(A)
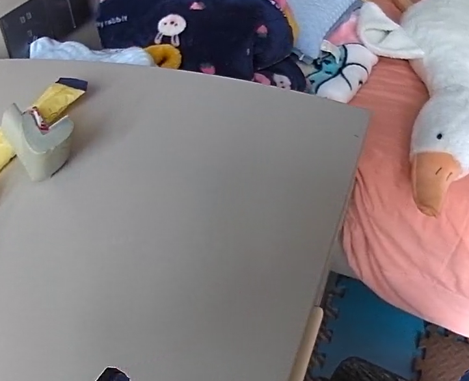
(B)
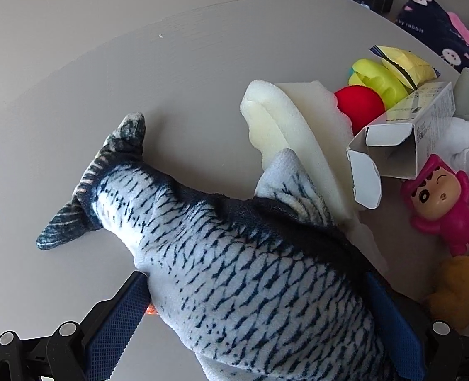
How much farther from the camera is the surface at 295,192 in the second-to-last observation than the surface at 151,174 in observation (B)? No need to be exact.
13cm.
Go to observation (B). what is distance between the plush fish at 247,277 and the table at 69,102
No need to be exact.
About 22cm.
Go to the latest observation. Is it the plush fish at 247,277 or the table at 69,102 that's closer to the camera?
The plush fish.
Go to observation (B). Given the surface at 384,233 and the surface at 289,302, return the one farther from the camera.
The surface at 384,233.
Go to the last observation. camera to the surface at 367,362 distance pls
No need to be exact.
About 6cm.
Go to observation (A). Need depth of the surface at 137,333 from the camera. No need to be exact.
About 19cm.
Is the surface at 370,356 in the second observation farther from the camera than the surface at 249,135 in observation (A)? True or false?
False.
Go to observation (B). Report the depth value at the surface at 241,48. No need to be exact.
About 21cm.
